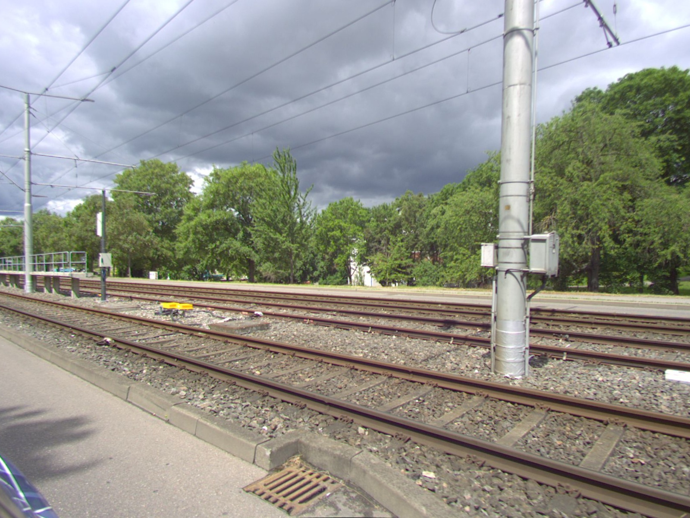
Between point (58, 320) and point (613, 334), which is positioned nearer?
point (613, 334)

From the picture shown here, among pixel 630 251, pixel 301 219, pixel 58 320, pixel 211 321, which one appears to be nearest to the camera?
pixel 211 321

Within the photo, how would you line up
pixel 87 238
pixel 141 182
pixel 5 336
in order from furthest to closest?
pixel 141 182 → pixel 87 238 → pixel 5 336

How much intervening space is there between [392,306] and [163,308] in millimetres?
7629

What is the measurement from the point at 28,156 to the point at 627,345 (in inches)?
1113

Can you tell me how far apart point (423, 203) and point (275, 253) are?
26.9 meters

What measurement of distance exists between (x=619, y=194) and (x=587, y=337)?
16243mm

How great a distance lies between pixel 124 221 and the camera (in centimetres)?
4380

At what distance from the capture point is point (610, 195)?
1965cm

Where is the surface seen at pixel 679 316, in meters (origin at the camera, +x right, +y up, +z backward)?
(8.71, -1.46, -11.12)

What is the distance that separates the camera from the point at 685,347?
6375 mm

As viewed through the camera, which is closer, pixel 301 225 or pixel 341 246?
pixel 301 225

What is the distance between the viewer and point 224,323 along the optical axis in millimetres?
9858

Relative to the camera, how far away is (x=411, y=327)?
9.46 m

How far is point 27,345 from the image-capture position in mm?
7620

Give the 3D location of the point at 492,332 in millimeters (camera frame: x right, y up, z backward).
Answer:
(2932, -1419, -8551)

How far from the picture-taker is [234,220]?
44072 mm

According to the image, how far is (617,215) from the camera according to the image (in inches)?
785

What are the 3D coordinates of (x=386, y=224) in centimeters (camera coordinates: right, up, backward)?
(578, 470, -6050)

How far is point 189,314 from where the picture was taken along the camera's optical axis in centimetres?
1242

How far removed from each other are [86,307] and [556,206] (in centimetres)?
2137

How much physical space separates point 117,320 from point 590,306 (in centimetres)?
1422

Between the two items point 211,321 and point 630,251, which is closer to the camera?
point 211,321
